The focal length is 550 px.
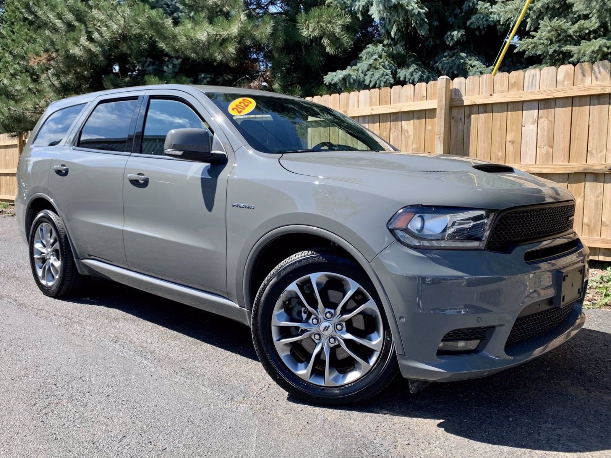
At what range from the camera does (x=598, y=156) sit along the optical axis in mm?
5657

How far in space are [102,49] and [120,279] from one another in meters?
8.27

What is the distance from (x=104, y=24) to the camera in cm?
1080

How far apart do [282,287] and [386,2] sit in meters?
7.63

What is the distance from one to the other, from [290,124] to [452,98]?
3.46 metres

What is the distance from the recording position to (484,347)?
257cm

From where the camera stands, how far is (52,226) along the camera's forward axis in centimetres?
484

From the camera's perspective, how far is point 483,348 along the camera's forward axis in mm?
2576

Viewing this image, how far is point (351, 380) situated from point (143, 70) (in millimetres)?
10131

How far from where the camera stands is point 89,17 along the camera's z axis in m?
10.8

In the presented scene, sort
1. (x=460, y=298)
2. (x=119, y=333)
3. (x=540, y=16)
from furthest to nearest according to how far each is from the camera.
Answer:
1. (x=540, y=16)
2. (x=119, y=333)
3. (x=460, y=298)

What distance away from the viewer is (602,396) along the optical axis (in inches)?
121

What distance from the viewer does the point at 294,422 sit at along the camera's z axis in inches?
109

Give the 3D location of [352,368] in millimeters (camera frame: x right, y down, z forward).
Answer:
(249, 735, 2895)

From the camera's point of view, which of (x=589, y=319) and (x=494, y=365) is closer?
(x=494, y=365)

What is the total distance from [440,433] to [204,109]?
2415 mm

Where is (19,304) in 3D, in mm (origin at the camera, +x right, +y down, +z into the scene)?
(-2516, 663, 4847)

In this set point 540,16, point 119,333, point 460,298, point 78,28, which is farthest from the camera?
point 78,28

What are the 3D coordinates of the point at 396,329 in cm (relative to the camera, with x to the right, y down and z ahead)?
(43, 48, 261)

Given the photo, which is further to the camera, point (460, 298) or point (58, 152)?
point (58, 152)

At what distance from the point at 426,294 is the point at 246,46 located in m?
8.78

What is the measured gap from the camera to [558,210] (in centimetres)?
300

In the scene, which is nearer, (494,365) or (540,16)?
(494,365)
